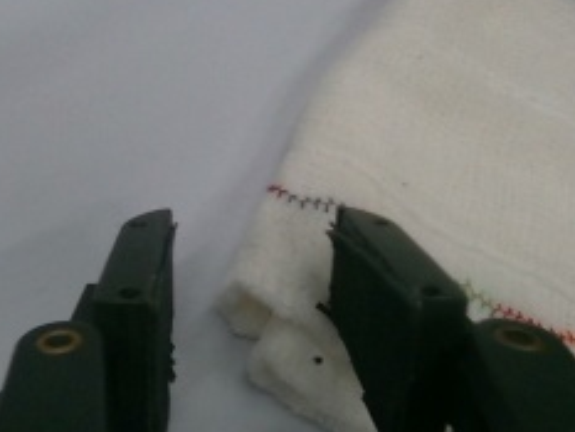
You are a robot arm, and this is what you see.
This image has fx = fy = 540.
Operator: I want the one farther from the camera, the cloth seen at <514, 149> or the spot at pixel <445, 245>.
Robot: cloth seen at <514, 149>
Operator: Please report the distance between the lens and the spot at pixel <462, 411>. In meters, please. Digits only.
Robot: 0.071
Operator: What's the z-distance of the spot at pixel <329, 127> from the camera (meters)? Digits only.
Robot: 0.115
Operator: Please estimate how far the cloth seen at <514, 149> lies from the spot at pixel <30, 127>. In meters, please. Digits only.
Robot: 0.119
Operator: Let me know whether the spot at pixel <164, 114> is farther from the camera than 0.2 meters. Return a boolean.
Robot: false
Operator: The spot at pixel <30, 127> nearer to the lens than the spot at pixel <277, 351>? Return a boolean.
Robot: false
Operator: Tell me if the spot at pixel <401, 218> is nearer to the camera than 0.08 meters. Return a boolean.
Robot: false
